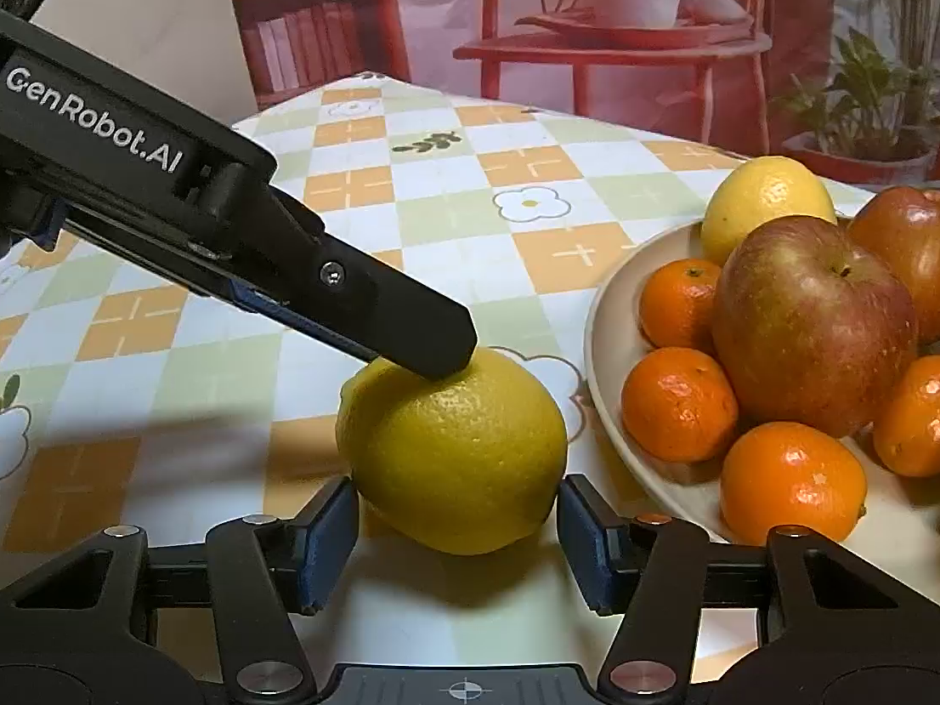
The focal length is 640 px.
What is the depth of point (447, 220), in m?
0.331
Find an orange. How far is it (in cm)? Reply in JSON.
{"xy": [786, 471], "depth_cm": 14.3}
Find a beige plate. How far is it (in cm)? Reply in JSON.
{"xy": [909, 537], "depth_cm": 15.0}
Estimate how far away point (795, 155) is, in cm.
89.1
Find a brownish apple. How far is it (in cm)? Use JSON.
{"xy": [815, 326], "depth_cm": 14.7}
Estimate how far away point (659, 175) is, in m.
0.356
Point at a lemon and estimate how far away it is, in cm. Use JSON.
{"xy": [461, 460], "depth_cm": 12.7}
